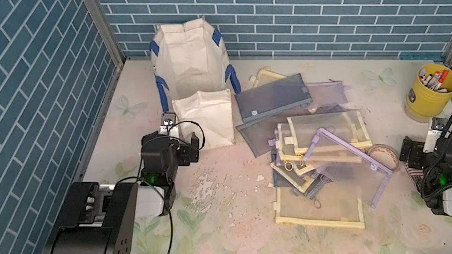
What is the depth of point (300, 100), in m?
1.076
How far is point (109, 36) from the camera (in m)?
1.162
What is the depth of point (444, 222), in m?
0.875
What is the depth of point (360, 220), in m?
0.865
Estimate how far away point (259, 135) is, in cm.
102.2
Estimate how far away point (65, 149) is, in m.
0.952
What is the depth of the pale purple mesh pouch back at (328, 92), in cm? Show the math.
Opposite edges: (308, 94), (348, 90)
Real span ≈ 13.2 cm
Apparent span = √((348 - 308)² + (94 - 90)²) = 40 px
Focal length ≈ 350 px
Distance from the camera = focal length · real span / apparent span = 350 · 13.2 / 40 = 115.5 cm
